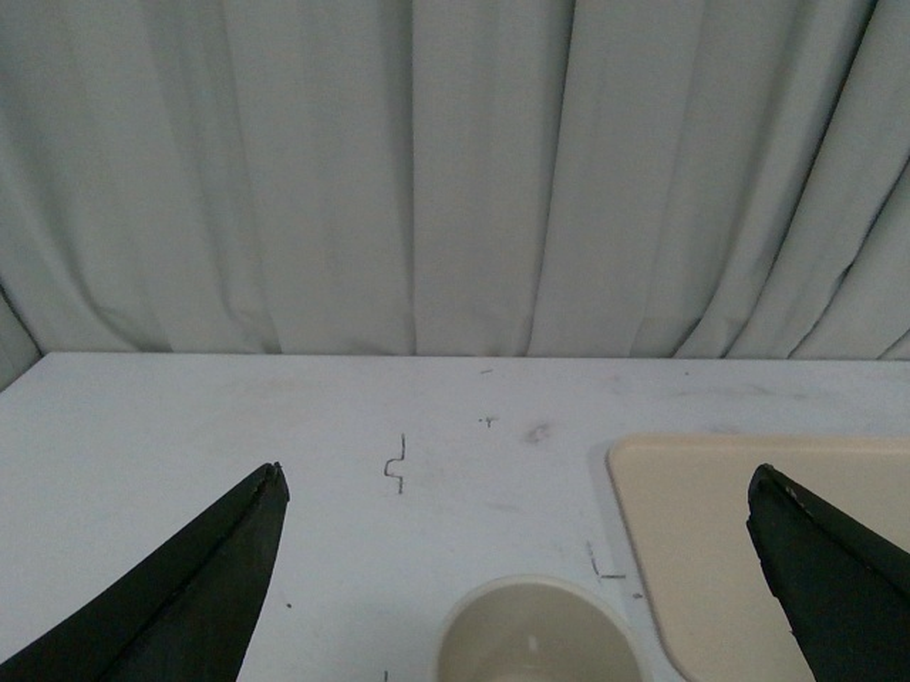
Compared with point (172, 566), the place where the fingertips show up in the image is higher.
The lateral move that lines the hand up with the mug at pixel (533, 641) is 1.3 inches right.
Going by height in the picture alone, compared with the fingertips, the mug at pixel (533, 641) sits lower.
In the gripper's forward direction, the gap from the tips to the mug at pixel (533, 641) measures 4.1 inches.
